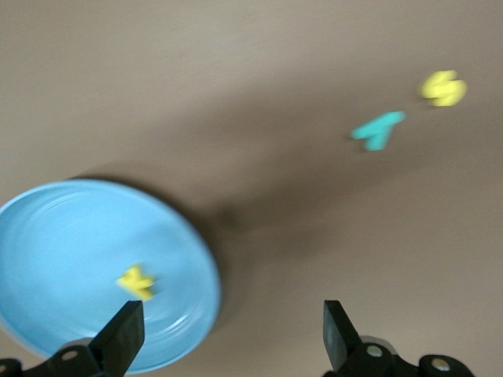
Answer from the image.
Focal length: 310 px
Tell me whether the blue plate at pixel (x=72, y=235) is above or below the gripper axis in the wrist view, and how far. 17 mm up
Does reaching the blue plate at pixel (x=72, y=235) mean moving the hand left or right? Left
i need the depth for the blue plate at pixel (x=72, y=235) 257 mm
